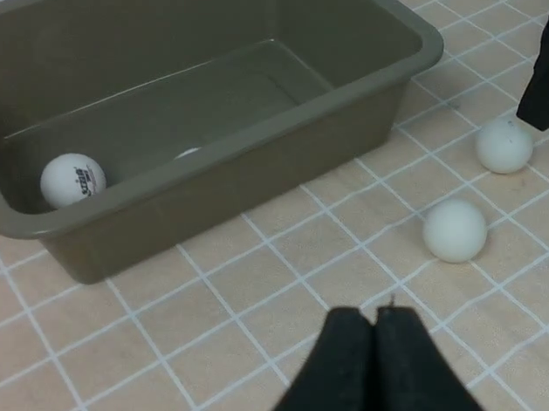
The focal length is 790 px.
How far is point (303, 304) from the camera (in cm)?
48.8
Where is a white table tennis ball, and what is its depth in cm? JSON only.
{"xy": [454, 230], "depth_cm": 49.2}
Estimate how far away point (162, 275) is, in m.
0.503
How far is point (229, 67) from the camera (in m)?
0.664
